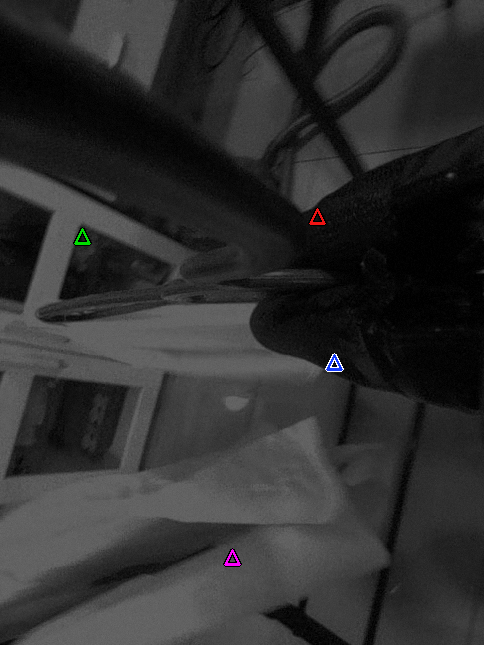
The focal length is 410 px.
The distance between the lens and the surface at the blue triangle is 6.6cm.
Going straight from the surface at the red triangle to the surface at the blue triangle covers 2.4cm.
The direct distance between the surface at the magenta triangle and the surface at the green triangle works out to 84.4cm.
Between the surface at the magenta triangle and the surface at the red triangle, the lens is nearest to the surface at the red triangle.
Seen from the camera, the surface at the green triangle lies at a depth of 95.1cm.
